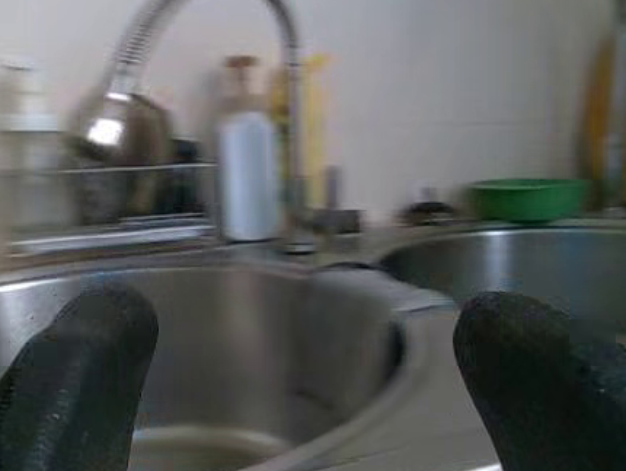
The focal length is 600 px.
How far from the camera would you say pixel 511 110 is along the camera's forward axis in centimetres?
83.4

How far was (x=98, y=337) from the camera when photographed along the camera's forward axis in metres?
0.07

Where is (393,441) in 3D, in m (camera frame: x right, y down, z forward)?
(0.028, 0.073, 0.208)

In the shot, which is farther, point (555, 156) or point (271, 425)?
point (555, 156)

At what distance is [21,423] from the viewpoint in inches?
2.35

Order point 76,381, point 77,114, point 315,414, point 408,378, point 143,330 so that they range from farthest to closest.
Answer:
1. point 77,114
2. point 315,414
3. point 408,378
4. point 143,330
5. point 76,381

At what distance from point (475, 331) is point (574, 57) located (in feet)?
2.88

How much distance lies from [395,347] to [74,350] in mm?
302

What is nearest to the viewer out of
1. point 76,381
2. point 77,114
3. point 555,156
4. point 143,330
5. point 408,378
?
point 76,381

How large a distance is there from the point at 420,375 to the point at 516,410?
199mm

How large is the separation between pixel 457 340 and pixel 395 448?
10.9 cm

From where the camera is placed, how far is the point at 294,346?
50.1 cm

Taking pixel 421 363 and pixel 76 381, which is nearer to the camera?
pixel 76 381

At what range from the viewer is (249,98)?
0.61 metres

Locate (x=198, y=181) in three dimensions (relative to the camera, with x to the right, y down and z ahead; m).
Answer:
(-0.116, -0.054, 0.589)

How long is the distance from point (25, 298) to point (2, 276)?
3.2cm

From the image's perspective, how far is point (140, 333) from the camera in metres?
0.09

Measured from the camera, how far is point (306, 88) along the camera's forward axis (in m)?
0.64

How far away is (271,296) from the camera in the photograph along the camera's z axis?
522 mm

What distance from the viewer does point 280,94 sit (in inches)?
24.31

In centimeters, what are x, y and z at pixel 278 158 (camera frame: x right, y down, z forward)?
(-3.6, -7.8, 60.5)

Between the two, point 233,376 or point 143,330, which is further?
point 233,376

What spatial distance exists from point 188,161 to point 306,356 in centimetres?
23.3
